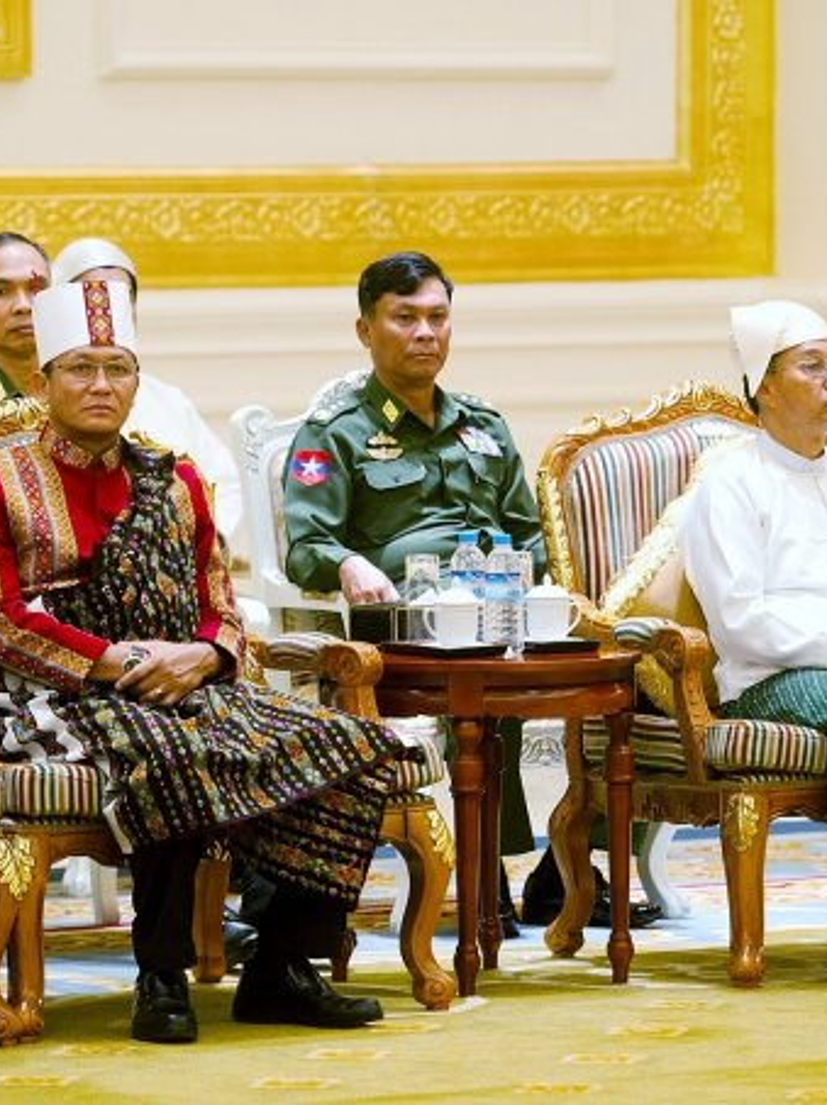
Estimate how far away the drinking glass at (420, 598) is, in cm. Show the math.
Edges: (423, 553), (420, 642)
Real span ~ 17.0 cm
Span in pixels = sqrt((423 - 420)**2 + (642 - 553)**2) = 89 px
Focal length ~ 6330 px
Distance from the camera = focal length * real span / span in pixels = 6330 * 17.0 / 89 = 1209.1 cm
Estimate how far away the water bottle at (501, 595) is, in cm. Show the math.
Edges: (507, 535), (504, 655)
Real span ~ 22.2 cm
Span in pixels = sqrt((507 - 504)**2 + (655 - 535)**2) = 120 px
Distance from the camera = focal length * real span / span in pixels = 6330 * 22.2 / 120 = 1171.0 cm
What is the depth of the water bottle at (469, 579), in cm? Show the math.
Edges: (476, 531), (476, 640)
Real span ~ 20.6 cm
Span in pixels = 640 - 531 = 109 px
Distance from the camera = focal length * real span / span in pixels = 6330 * 20.6 / 109 = 1196.3 cm
